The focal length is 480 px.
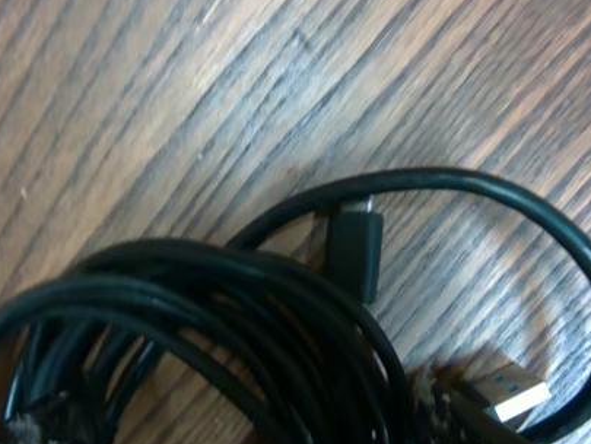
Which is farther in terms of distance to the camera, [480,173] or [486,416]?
[480,173]

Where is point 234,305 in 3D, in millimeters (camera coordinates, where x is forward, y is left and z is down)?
(109, 14, 19)

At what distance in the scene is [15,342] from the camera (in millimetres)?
119

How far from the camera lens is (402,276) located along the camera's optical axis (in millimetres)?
117

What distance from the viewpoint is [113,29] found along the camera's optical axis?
115 mm

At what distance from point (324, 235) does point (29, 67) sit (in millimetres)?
85

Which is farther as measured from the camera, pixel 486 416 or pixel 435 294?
pixel 435 294

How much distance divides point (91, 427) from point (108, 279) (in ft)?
0.10

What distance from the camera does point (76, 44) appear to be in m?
0.12

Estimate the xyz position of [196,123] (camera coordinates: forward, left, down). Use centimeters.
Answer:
(11.6, 2.5, -2.4)

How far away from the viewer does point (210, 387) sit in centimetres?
12.0

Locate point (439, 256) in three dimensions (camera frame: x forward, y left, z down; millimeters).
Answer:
(117, -35, 8)

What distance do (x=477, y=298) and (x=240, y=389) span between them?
0.06 meters

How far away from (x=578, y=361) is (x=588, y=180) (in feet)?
0.14

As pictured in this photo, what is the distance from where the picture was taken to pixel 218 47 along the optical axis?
11.5 cm

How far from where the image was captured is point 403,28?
0.374 feet

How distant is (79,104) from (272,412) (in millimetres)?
88

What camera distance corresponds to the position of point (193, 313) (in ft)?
0.34

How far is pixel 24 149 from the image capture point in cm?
11.7

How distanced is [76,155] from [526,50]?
0.365ft
